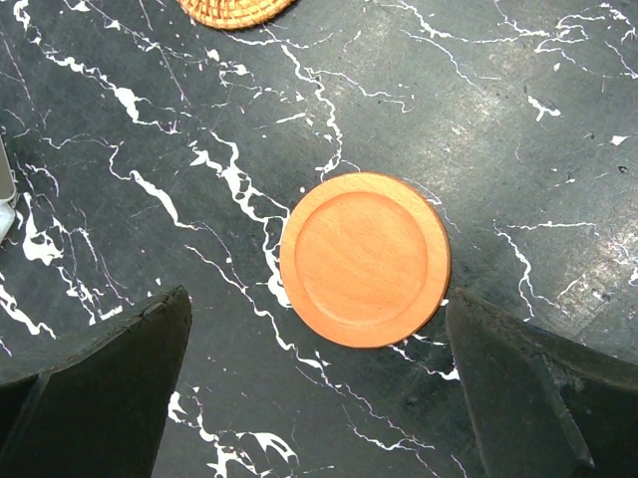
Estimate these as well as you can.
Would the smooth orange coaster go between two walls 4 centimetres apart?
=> No.
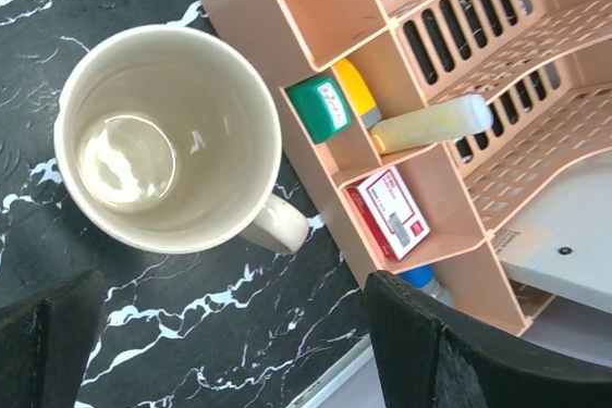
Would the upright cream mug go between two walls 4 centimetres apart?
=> No.
